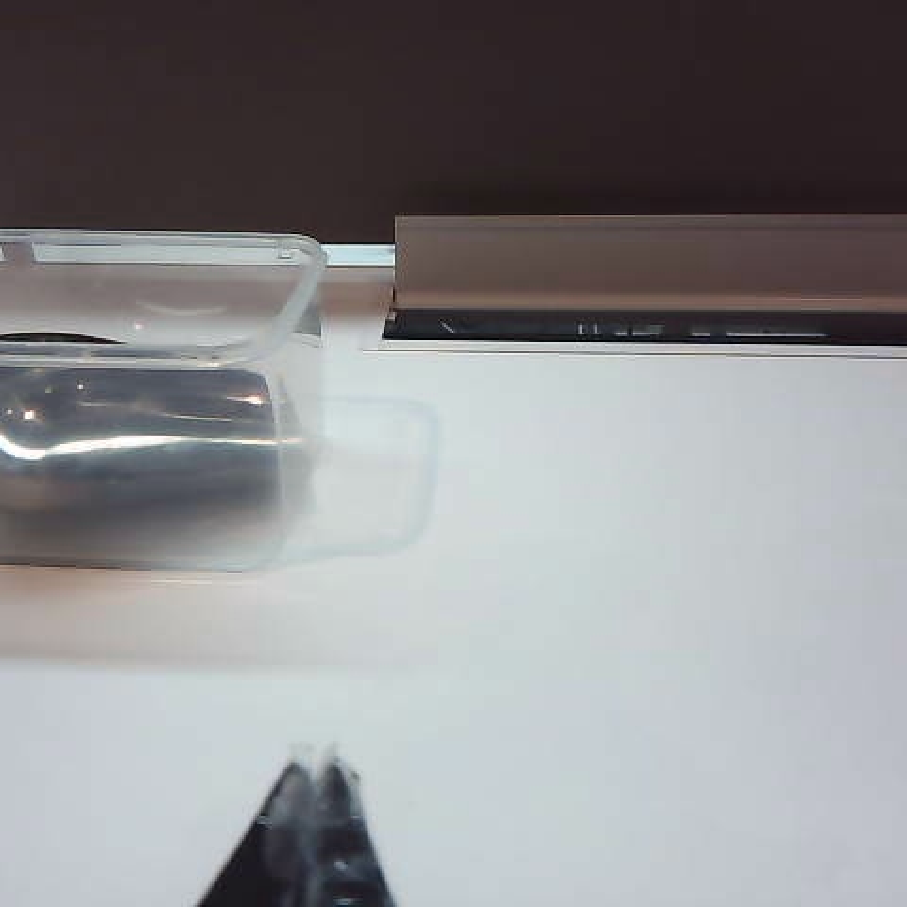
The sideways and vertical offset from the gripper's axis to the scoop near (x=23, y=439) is 14 centimetres left and 5 centimetres down.
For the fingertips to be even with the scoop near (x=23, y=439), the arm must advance 24 centimetres.
